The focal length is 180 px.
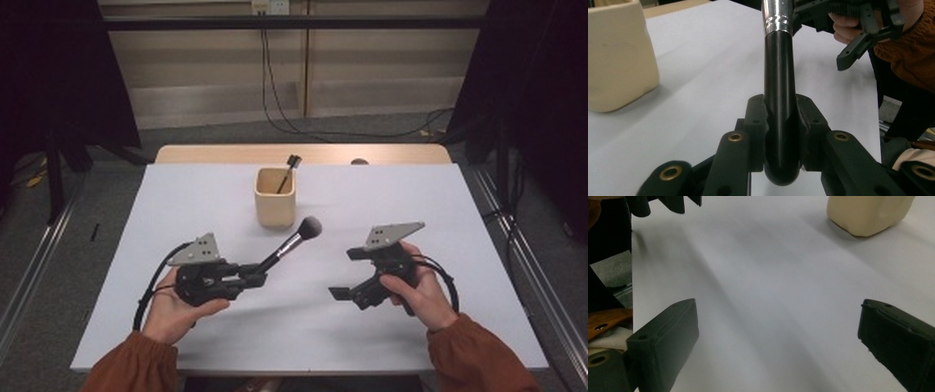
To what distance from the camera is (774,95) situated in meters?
0.10

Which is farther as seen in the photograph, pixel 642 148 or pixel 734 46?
pixel 734 46

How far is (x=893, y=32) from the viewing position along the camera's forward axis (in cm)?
18.0

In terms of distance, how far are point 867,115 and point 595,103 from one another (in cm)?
35.0

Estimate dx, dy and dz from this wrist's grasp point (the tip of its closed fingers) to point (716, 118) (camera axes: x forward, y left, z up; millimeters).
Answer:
(107, 66, -18)

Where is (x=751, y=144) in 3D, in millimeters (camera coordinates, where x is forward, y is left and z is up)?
(77, 4, -20)

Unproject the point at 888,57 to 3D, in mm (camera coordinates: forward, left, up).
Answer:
(317, -229, 73)

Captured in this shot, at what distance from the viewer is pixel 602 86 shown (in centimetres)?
17.3

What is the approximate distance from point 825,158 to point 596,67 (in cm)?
20.4

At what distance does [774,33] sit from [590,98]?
19.4 centimetres

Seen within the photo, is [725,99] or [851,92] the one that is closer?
[725,99]

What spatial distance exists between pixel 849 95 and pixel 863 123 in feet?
0.20

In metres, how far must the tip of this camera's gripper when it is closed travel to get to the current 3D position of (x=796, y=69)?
0.24

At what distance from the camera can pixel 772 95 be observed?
0.313 feet

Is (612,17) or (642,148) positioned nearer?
(612,17)

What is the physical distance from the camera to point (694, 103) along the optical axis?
233mm

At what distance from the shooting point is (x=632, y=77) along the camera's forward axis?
19.6 centimetres

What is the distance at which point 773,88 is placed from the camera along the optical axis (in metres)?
0.10

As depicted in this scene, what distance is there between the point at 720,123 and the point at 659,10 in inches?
17.41

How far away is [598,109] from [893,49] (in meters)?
0.42

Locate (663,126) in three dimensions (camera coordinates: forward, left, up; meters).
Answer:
(0.200, 0.112, -0.032)

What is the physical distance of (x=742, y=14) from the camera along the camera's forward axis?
51.3 cm

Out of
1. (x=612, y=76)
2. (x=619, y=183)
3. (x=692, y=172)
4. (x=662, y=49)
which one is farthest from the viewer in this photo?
(x=662, y=49)

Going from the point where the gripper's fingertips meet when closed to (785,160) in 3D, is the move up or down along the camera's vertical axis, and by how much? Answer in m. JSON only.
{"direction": "down", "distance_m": 0.023}

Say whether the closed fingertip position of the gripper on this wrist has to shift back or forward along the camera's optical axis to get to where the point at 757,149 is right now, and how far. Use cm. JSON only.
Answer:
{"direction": "back", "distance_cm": 3.7}

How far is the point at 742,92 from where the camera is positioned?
26.6cm

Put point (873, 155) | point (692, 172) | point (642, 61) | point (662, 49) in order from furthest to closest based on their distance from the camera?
point (662, 49) > point (873, 155) > point (642, 61) > point (692, 172)
